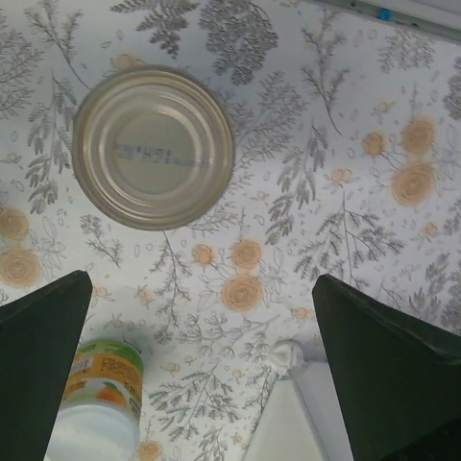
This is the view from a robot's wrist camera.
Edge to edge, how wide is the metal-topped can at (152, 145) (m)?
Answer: 0.082 metres
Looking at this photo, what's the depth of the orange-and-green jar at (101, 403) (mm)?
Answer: 284 millimetres
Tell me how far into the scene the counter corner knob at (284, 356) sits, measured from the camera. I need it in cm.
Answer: 37.1 centimetres
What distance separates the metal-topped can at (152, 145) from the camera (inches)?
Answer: 7.5 inches
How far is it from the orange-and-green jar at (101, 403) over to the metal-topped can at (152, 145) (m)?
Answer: 0.206 metres
